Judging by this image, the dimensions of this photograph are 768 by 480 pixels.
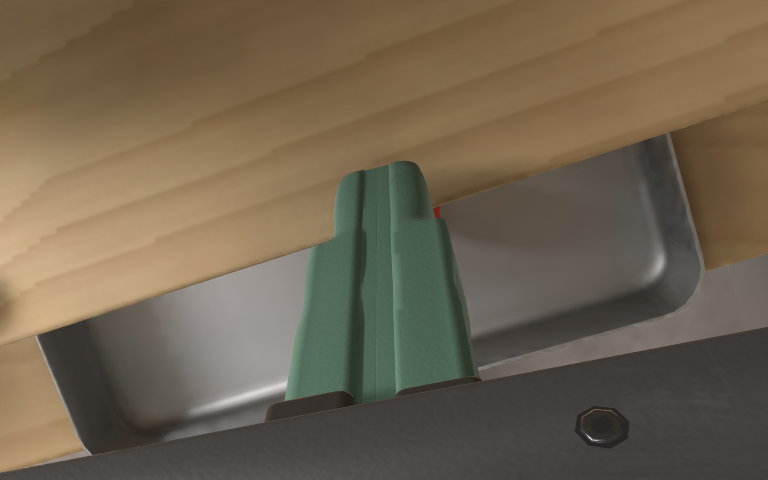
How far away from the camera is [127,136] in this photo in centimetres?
16.5

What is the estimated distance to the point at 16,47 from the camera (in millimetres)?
163

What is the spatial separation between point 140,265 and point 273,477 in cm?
12.2

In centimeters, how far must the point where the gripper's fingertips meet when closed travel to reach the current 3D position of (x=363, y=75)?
3.3

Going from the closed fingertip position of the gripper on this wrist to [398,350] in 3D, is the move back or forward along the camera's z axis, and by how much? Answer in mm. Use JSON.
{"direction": "back", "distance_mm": 61}

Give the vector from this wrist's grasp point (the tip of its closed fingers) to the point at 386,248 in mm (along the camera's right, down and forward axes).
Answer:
(0, 11, -36)

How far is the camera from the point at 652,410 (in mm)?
58

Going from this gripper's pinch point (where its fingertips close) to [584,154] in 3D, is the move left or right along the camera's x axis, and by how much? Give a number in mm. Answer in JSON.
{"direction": "right", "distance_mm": 49}

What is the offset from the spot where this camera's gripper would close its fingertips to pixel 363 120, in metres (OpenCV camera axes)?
(-0.006, -0.021, 0.006)

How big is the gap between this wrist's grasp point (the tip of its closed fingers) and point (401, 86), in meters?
0.030

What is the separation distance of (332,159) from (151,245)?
55 mm

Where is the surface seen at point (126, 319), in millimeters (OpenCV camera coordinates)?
(-129, 40, 311)

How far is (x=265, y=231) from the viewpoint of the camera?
0.165 meters

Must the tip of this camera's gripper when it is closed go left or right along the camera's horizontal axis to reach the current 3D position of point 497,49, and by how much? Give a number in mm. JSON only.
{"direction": "right", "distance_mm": 27}

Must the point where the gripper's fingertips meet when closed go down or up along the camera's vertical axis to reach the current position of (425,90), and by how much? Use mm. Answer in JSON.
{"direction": "up", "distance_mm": 28}

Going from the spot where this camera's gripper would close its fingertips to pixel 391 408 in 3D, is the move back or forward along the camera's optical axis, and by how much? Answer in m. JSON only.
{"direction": "back", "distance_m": 0.087}

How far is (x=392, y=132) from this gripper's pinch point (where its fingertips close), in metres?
0.019

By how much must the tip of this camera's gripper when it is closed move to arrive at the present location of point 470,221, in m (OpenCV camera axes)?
(0.039, 0.001, 0.135)

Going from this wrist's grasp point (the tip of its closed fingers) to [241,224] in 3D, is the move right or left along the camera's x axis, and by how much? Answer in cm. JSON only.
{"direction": "left", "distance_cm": 3.9}
